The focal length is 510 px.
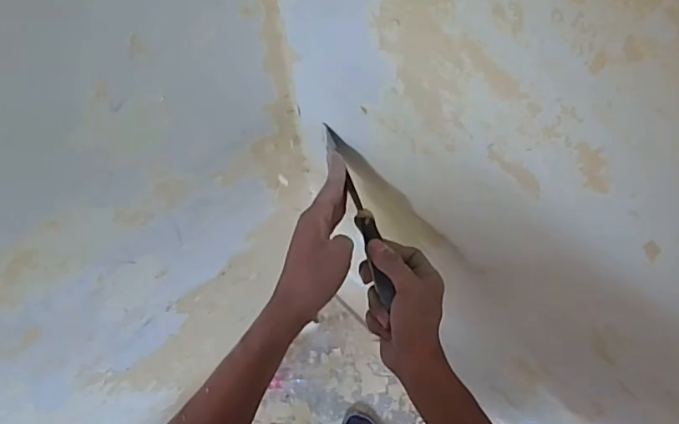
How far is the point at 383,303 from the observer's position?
45.2 centimetres

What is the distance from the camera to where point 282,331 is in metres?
0.402

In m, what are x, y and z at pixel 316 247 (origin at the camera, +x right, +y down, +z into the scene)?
(-0.019, 0.029, 0.414)

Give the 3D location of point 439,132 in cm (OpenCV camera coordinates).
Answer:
(6.6, -5.4, 33.6)

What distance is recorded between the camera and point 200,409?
0.376m

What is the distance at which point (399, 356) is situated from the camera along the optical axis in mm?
428

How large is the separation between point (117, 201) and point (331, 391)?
1094 millimetres

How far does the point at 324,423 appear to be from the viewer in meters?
1.343

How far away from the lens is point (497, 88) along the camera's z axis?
25.3cm

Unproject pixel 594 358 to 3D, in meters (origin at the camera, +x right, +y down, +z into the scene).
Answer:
(0.216, 0.122, 0.383)

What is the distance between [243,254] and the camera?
0.703 meters

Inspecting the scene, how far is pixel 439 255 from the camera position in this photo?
0.522 meters

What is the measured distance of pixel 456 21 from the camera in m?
0.238

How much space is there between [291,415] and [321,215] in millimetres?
1079

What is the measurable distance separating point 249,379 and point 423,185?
213 mm

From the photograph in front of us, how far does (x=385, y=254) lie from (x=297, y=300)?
0.293 feet
